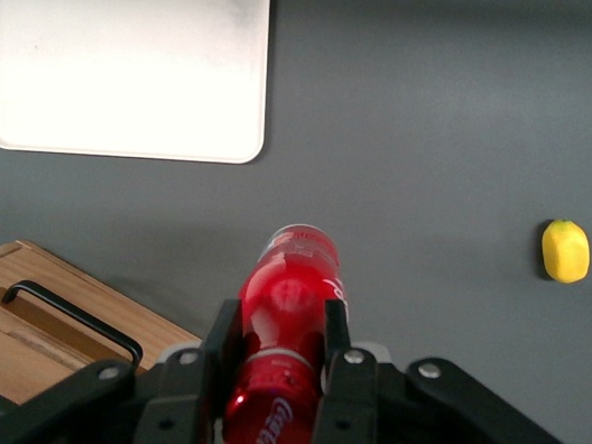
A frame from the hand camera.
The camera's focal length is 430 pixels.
Prompt: Suppose a fan blew on the lemon at (565, 247) from the side that faces away from the centre of the picture. Which way would it get pushed, right or left?
Response: left

Prompt: If the arm on the image's right takes whichever of the two is further right, which does it take, the lemon at (565, 247) or the bottle at (271, 405)?
Response: the lemon

